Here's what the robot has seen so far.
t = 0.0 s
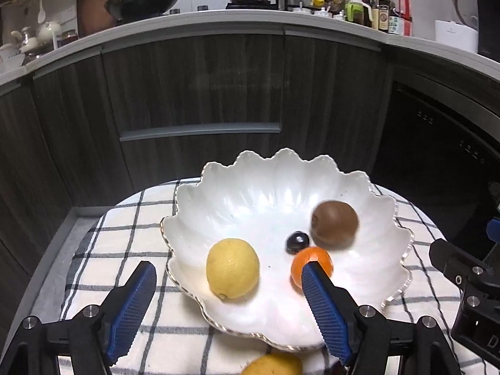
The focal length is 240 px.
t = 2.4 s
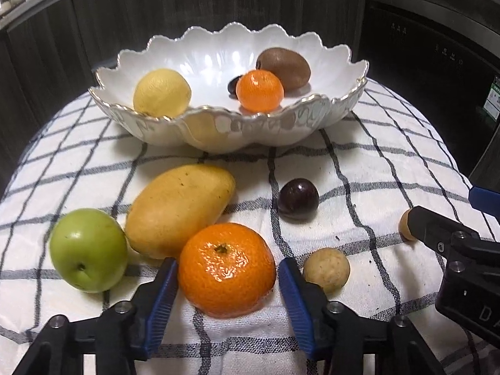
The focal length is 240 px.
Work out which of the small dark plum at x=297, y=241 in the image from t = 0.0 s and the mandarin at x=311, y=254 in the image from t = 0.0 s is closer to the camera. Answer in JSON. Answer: {"answer": "mandarin"}
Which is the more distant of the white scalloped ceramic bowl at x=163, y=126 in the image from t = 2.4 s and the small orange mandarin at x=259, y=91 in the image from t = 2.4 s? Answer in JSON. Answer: {"answer": "small orange mandarin"}
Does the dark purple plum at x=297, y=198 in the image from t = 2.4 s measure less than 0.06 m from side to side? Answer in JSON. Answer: {"answer": true}
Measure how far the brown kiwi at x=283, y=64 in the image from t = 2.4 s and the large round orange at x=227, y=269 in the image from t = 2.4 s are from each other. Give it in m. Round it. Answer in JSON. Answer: {"answer_m": 0.22}
